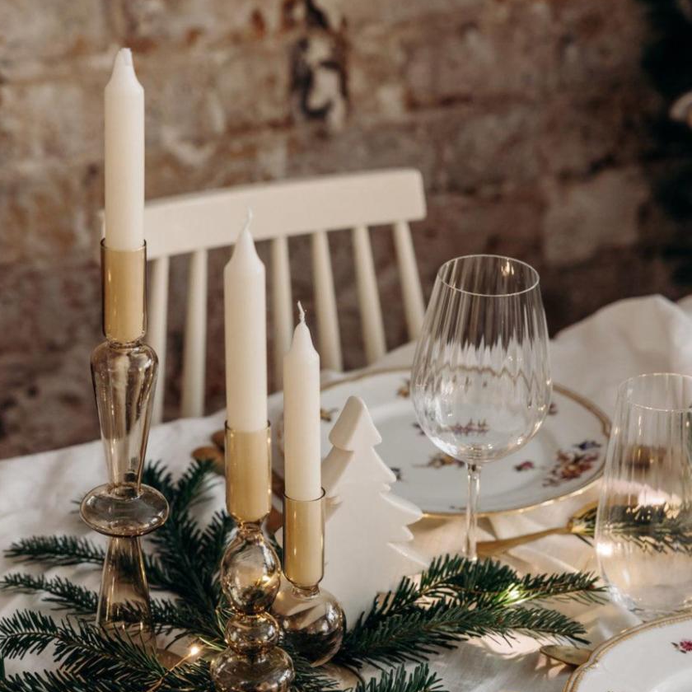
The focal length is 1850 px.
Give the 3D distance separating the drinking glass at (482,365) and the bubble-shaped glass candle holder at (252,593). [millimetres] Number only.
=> 257
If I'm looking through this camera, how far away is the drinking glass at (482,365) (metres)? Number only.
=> 1.175
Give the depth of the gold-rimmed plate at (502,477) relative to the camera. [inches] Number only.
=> 51.4
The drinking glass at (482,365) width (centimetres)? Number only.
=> 8.6
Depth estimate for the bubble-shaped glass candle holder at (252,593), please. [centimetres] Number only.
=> 100.9
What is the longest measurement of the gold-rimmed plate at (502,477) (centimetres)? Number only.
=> 23.2
